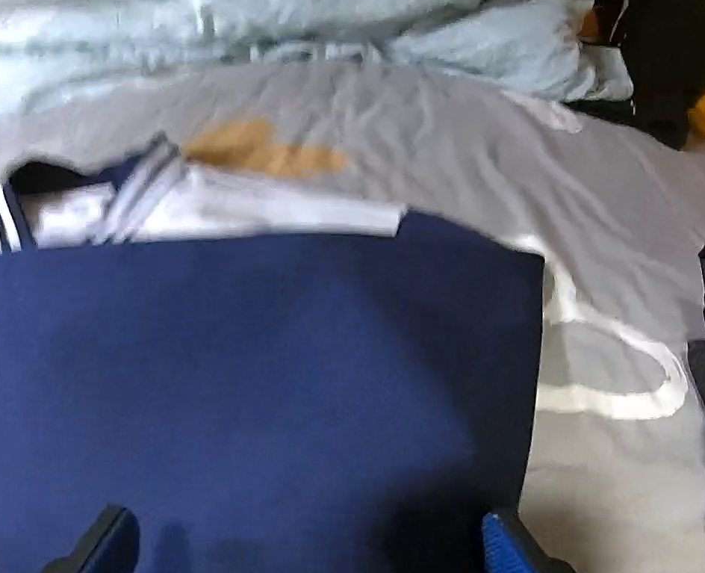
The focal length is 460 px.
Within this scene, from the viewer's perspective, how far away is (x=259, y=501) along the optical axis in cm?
12.0

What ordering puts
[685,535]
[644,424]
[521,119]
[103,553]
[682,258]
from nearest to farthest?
[103,553] < [685,535] < [644,424] < [682,258] < [521,119]

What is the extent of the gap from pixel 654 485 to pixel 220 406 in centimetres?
17.1

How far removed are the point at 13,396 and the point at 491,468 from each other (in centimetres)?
18.2

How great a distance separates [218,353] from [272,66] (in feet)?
1.485

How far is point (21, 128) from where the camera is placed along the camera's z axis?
45.2 centimetres

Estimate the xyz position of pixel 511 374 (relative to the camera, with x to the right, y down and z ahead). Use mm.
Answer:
(60, 31, 163)

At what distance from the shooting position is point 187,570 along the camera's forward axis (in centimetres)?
10.5

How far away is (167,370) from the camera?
0.151m

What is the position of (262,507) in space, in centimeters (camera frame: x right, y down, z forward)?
(-2.6, 6.3, 11.8)

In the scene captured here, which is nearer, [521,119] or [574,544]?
[574,544]

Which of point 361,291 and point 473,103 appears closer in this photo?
point 361,291

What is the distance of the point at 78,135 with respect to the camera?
1.325ft

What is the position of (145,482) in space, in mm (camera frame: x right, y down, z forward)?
(-65, 59, 123)

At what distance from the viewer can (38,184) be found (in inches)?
11.69

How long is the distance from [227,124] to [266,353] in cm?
29.6

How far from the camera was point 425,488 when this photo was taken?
12.4 centimetres

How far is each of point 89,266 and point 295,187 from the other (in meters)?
0.142

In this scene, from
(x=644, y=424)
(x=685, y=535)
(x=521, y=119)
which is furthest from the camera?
(x=521, y=119)

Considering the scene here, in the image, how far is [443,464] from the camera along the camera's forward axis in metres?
0.129

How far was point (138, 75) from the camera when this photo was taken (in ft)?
1.625

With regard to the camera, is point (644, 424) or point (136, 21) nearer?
point (644, 424)

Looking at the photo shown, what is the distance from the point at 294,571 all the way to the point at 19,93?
65.0 centimetres
